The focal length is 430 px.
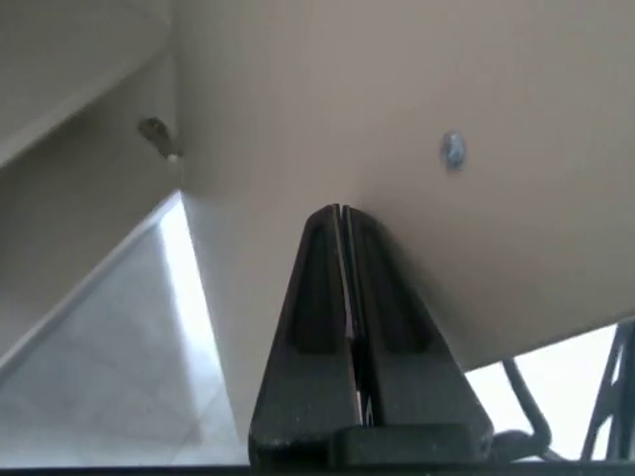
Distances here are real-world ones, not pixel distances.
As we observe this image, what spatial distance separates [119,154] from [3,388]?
358mm

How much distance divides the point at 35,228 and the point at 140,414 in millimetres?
298

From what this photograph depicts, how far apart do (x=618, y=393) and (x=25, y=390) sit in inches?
27.37

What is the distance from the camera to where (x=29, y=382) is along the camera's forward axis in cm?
58.2

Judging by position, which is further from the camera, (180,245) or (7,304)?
(180,245)

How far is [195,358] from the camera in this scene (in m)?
0.67

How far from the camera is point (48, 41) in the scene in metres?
0.38

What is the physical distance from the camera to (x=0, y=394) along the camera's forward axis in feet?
1.85

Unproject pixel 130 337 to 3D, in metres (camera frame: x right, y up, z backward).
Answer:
(-0.288, -0.153, -0.652)

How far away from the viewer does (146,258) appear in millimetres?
707

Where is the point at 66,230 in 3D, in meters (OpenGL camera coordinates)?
(-0.322, 0.009, -0.544)

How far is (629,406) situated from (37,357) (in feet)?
2.30

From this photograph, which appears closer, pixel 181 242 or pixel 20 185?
pixel 20 185

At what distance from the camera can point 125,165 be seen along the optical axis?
2.005ft

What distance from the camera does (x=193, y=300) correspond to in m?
0.71

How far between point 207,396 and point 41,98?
0.47 meters

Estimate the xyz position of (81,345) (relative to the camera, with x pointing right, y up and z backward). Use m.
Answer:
(-0.349, -0.159, -0.624)

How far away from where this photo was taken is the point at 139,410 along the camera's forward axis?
2.019ft

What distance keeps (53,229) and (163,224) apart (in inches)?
8.42

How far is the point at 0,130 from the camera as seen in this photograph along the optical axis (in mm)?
332
